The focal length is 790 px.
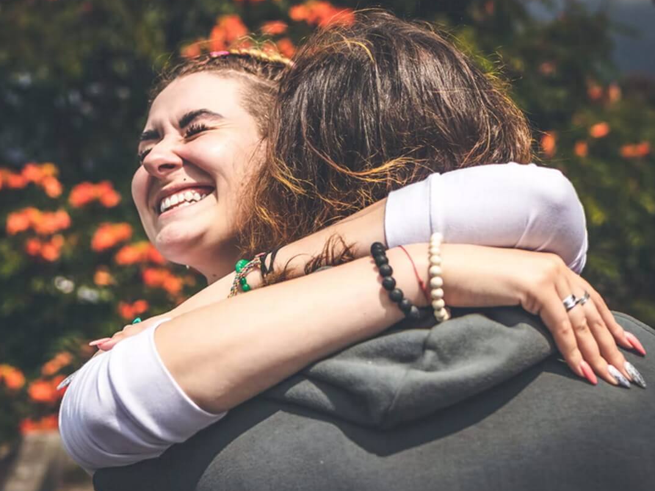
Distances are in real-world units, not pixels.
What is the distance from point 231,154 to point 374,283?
693 mm

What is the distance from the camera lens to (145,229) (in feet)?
6.60

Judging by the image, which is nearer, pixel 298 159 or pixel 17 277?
pixel 298 159

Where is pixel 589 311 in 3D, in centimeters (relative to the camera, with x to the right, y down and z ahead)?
(40, 10, 121)

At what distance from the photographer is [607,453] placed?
1.08 m

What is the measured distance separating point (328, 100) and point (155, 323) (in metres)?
0.51

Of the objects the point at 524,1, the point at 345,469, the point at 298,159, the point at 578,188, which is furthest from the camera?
the point at 524,1

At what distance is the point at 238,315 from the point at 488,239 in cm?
40

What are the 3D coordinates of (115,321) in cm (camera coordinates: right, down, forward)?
(-108, 39, 403)

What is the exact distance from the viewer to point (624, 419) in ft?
3.64

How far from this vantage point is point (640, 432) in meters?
1.10

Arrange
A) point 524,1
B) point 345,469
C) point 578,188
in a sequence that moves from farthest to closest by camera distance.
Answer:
point 524,1, point 578,188, point 345,469

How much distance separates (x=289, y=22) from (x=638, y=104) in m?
2.31

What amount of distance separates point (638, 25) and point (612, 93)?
218 cm

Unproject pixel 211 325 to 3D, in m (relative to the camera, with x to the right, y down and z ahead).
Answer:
(-0.17, 0.12, 1.15)

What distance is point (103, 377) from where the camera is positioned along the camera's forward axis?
118cm

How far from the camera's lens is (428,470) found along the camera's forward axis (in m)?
1.08

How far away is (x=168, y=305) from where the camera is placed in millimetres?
3869

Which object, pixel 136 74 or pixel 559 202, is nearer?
pixel 559 202

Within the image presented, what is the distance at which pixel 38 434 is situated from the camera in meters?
4.29

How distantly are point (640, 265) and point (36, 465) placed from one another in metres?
3.57

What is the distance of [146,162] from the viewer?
1.81m
